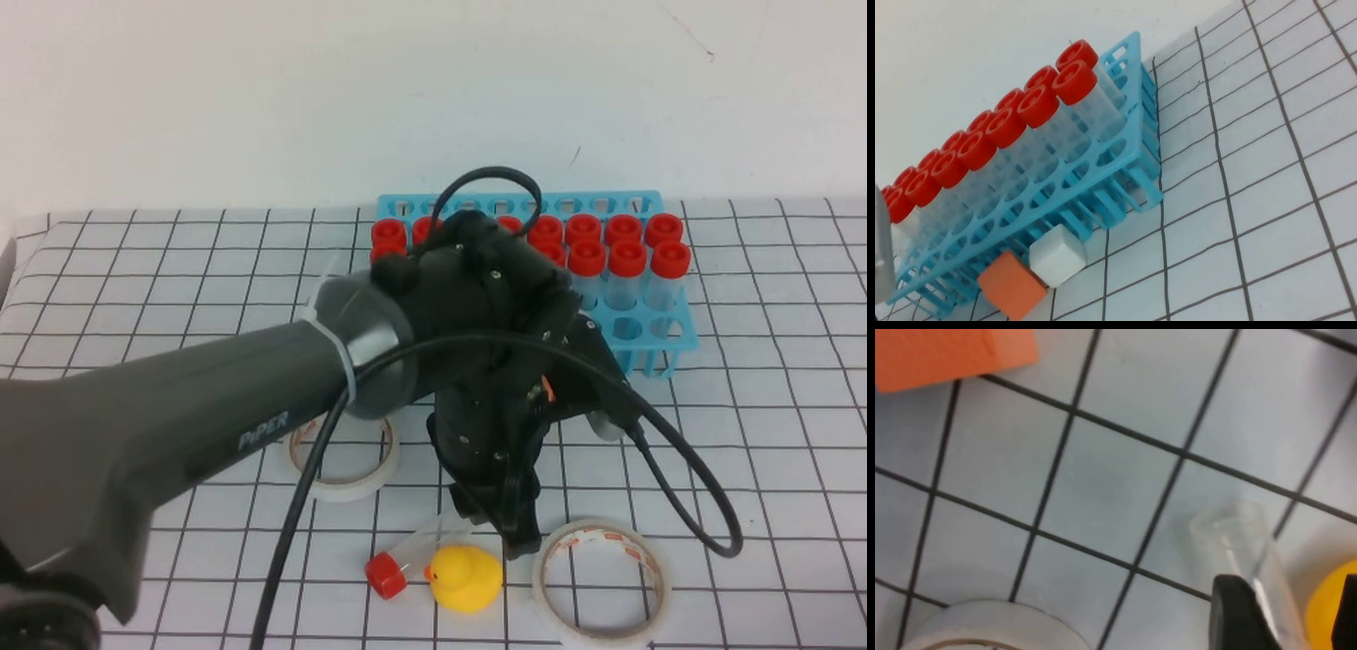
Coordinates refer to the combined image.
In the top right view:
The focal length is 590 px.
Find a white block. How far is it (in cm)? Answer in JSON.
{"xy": [1057, 256], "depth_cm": 42.5}
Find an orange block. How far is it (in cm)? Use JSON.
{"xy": [1012, 284], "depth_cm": 43.2}
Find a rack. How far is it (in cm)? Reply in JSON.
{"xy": [1132, 187], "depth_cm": 44.1}
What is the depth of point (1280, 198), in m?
0.350
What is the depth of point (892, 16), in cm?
60.8
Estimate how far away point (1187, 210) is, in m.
0.398
